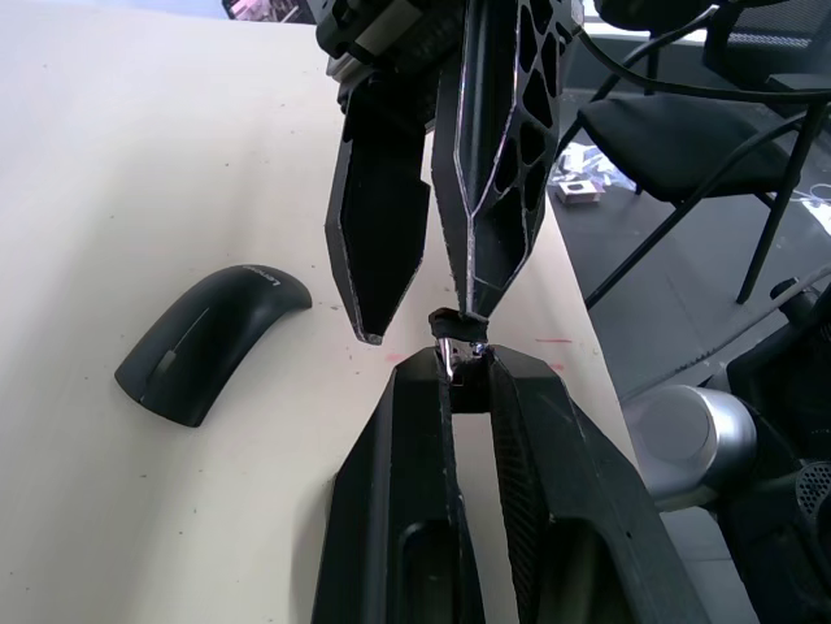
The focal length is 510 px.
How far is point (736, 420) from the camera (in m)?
0.387
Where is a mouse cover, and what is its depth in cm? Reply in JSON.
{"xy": [209, 339], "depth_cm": 25.5}
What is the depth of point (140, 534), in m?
0.213
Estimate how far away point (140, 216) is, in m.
0.350
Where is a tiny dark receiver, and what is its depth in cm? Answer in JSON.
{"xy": [453, 339], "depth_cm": 9.5}
